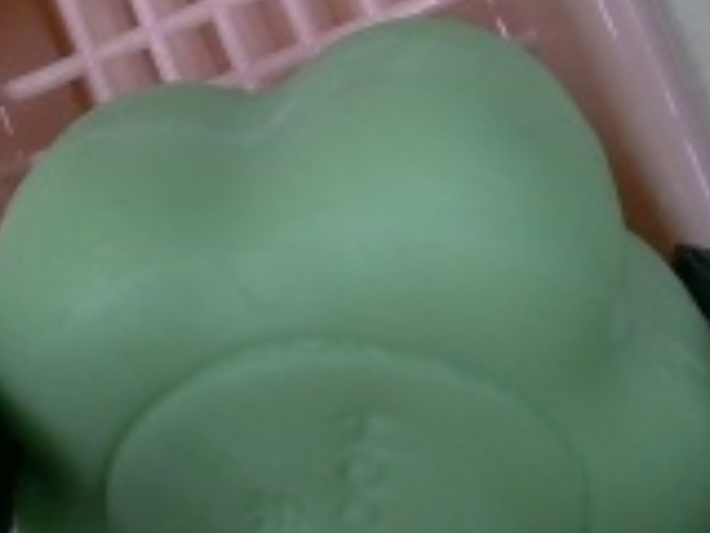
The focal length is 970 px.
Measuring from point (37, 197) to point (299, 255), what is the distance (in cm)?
2.2

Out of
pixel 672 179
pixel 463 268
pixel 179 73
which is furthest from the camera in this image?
pixel 179 73

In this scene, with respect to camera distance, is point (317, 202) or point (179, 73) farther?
point (179, 73)

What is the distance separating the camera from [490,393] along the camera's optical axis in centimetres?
6.7

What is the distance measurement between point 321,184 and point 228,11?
0.229 feet

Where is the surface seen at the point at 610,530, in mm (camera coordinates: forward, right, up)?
(74, 18, -19)

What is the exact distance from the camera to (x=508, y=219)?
6.4cm

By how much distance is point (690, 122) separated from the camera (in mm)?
105

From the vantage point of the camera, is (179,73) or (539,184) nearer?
(539,184)

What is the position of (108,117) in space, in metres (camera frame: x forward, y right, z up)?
(0.075, -0.020, 0.012)

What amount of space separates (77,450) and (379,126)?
1.28 inches

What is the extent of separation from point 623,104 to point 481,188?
0.047 meters

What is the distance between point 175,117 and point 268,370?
22 millimetres

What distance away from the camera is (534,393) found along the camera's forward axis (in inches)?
2.68

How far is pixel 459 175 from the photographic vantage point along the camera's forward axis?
6.3cm

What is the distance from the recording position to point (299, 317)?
0.212 ft

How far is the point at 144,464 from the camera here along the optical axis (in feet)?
0.226

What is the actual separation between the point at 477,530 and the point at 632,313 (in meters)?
0.020

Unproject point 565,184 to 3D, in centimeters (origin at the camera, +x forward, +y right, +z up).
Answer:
(6.7, 1.4, 0.6)

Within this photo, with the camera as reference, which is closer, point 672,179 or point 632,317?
point 632,317

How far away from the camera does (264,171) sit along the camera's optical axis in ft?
0.223

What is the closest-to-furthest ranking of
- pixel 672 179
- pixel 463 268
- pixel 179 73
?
1. pixel 463 268
2. pixel 672 179
3. pixel 179 73

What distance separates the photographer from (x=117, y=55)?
126 mm
